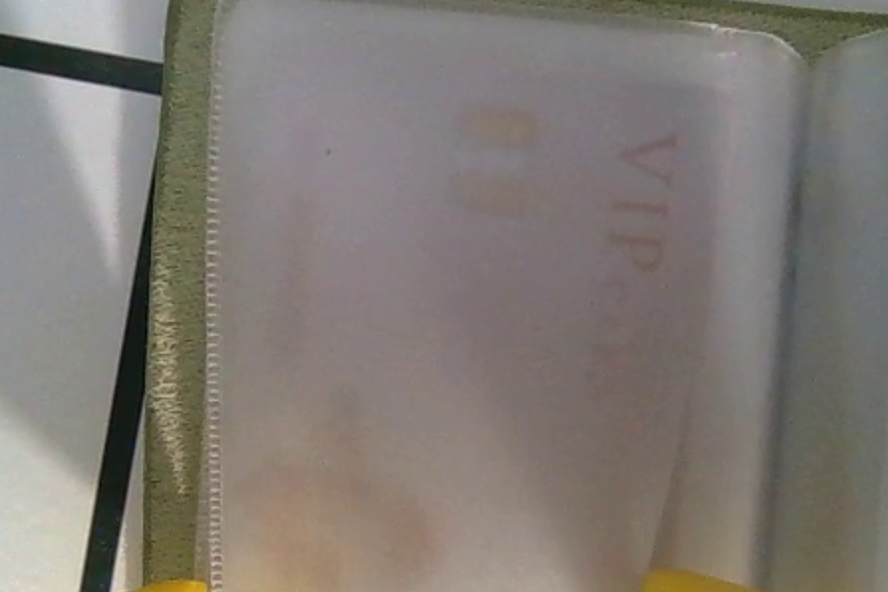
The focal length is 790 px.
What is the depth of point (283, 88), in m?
0.089
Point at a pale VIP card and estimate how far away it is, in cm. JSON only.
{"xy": [465, 227], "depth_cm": 8.6}
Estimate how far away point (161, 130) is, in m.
0.098
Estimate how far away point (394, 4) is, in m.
0.089
